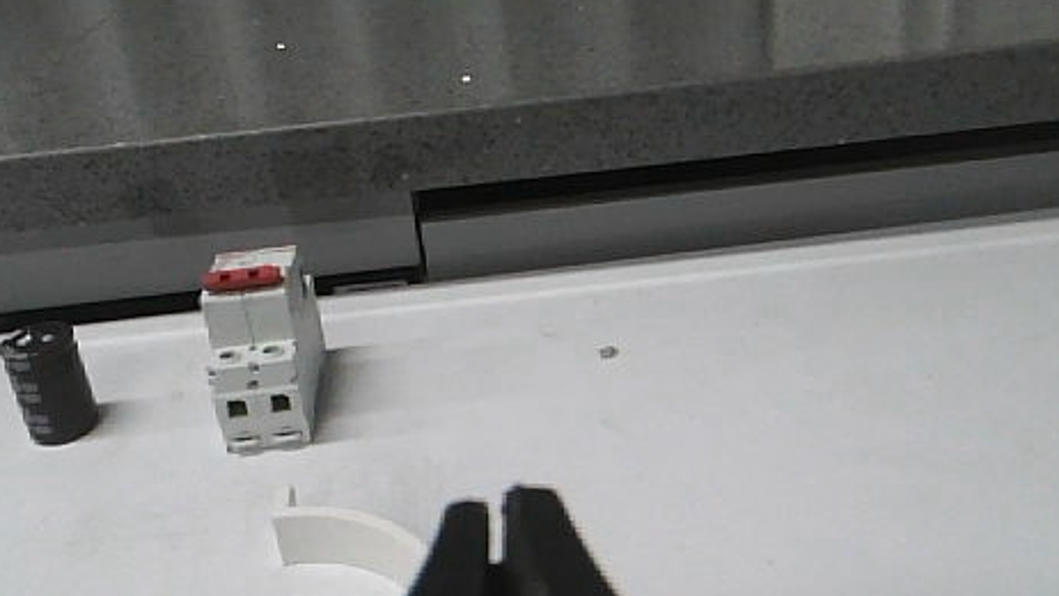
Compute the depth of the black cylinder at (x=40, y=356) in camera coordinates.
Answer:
The camera is 0.475 meters from the black cylinder at (x=40, y=356).
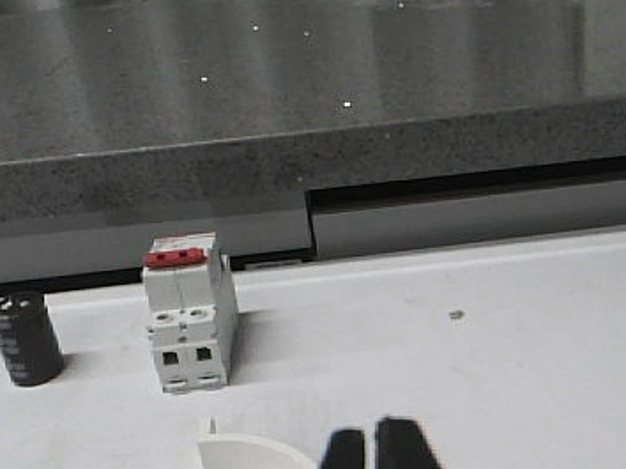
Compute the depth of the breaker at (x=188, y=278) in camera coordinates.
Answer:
The camera is 0.456 meters from the breaker at (x=188, y=278).
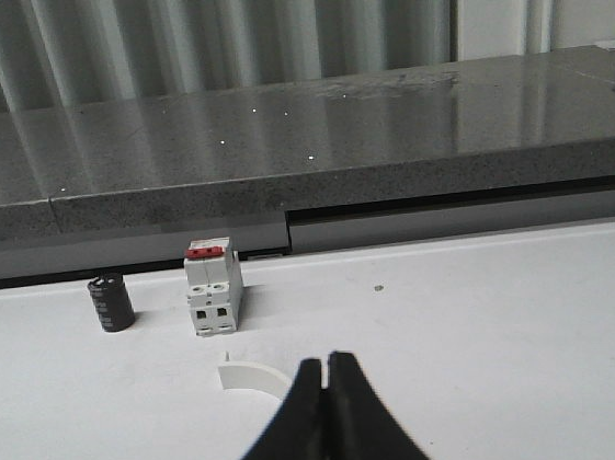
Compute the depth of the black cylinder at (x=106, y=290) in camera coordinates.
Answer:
The camera is 0.475 meters from the black cylinder at (x=106, y=290).
